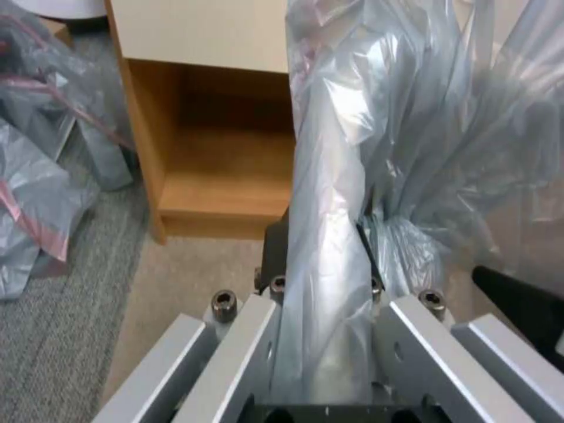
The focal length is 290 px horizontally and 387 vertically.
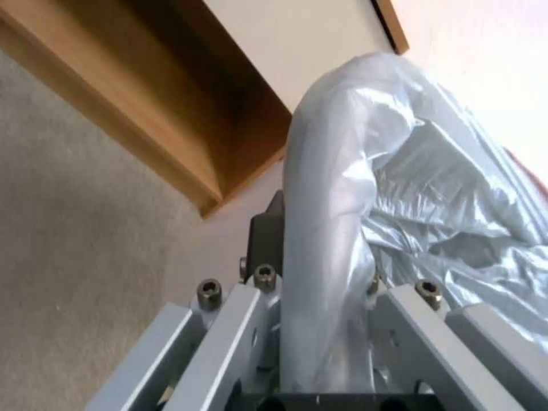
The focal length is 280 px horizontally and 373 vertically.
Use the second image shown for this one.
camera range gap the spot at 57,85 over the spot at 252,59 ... 61 millimeters
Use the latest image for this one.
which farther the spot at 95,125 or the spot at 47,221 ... The spot at 95,125
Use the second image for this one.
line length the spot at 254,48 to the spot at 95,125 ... 300 millimeters
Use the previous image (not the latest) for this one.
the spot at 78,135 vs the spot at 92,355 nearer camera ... The spot at 92,355
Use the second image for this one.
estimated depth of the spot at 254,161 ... 522 millimeters
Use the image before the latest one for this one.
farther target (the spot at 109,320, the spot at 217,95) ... The spot at 217,95
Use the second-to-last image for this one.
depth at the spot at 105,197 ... 570 millimeters
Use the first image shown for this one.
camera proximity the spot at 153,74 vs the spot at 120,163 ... The spot at 153,74
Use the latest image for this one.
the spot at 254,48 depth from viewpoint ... 355 millimeters
